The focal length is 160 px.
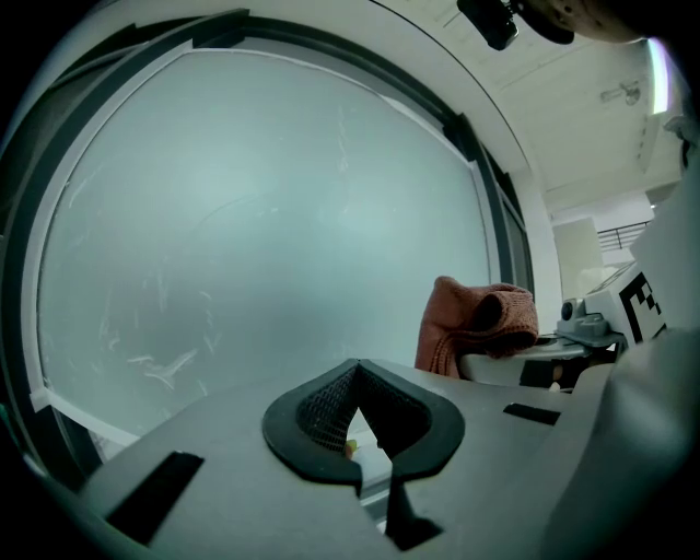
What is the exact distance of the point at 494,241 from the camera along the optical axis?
2.260 feet

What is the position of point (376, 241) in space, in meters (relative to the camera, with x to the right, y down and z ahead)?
(0.058, -0.090, 0.387)

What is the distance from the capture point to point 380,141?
0.442 metres

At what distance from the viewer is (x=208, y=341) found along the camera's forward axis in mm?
214

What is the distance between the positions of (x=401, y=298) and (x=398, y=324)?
0.066 m

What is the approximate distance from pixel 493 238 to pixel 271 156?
99.8 centimetres

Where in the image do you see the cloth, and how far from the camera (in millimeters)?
(481, 323), 102 millimeters

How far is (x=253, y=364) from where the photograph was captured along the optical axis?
0.797 ft

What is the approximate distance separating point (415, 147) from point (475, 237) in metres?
0.482

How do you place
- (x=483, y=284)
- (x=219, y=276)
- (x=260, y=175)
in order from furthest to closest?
1. (x=483, y=284)
2. (x=260, y=175)
3. (x=219, y=276)

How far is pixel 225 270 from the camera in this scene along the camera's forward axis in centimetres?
23.9

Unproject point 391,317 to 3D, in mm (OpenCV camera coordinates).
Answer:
(92, 93, 382)

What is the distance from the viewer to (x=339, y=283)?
1.090 feet

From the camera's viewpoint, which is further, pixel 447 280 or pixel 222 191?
pixel 222 191

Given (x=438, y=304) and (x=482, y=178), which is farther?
(x=482, y=178)

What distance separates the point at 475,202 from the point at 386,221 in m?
0.709

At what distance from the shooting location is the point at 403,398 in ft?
0.216

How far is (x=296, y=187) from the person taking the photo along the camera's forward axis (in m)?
0.311
